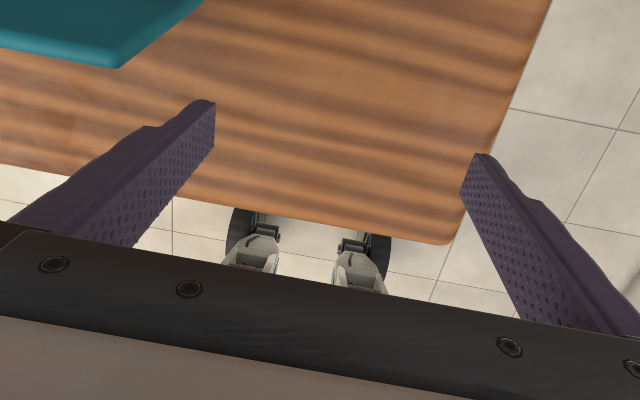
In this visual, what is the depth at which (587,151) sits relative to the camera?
3.683 ft

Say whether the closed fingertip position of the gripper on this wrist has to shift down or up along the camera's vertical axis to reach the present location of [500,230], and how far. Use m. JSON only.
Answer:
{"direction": "down", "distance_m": 0.038}

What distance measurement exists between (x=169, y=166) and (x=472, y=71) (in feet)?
0.653

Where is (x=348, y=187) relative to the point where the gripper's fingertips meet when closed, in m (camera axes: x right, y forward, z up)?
(0.010, 0.098, -0.016)

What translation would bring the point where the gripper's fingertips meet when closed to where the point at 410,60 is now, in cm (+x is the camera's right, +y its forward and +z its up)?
(4.6, 5.2, 6.3)

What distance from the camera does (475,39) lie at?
9.83 inches

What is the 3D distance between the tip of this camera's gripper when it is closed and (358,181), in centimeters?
9.7

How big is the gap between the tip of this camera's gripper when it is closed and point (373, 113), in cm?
8.1

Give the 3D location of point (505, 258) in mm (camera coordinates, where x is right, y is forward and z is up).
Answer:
(69, 151, -22)

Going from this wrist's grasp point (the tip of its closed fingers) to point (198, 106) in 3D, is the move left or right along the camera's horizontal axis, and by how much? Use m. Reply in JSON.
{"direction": "left", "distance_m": 0.067}

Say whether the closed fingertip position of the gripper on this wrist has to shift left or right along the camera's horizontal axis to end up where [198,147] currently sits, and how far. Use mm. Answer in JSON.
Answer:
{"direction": "left", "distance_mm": 65}

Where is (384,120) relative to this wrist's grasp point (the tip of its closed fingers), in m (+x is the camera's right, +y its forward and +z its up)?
(0.033, 0.071, 0.029)

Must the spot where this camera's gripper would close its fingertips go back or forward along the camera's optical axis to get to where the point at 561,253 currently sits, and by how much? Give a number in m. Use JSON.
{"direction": "back", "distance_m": 0.079}

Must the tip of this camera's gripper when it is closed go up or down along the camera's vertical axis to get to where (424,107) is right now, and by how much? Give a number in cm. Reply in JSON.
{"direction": "up", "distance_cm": 3.6}

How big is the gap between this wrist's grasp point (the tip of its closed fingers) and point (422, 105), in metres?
0.094

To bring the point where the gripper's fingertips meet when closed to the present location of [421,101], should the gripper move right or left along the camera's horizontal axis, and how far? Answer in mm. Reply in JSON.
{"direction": "right", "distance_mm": 56}

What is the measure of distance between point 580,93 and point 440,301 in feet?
2.518

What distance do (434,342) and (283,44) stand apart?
229 mm

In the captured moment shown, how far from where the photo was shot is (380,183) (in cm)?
30.1

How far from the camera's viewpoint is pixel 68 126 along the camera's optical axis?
296 millimetres
